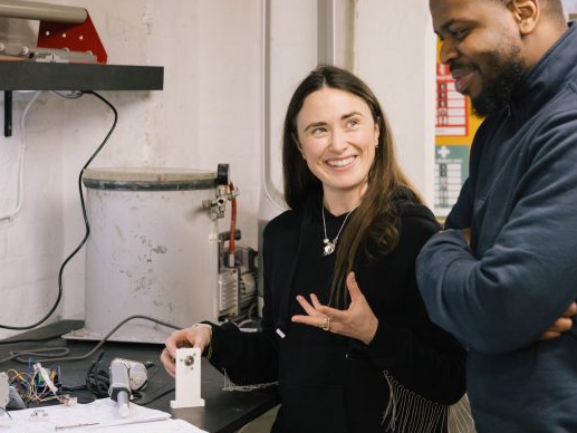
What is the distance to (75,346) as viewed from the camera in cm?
294

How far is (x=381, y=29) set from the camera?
10.4ft

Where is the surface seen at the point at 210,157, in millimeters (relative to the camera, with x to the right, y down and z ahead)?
(-258, -193, 3543)

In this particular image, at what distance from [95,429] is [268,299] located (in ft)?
1.64

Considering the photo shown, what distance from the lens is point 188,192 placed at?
291 centimetres

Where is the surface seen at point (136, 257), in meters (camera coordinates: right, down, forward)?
(-0.41, 0.11, 2.89)

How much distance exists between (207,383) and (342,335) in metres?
0.50

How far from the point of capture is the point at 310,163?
91.6 inches

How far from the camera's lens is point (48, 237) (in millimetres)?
3261

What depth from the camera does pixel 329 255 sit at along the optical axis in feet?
7.59

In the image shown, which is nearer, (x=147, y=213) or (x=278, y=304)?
(x=278, y=304)

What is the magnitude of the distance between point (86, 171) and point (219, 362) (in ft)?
2.79

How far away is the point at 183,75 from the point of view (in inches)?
134

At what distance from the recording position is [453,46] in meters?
1.76

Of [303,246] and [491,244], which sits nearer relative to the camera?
[491,244]

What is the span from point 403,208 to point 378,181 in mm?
79

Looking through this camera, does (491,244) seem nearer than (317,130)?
Yes

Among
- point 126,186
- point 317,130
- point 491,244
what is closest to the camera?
point 491,244

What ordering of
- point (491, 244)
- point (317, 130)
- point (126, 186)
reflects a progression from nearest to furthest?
point (491, 244) < point (317, 130) < point (126, 186)

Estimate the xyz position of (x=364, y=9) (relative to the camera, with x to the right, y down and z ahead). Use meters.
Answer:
(0.22, -0.61, 3.16)

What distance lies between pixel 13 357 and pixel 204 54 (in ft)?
4.11

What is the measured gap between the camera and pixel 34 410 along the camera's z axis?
7.45 ft

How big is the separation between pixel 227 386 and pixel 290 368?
225mm
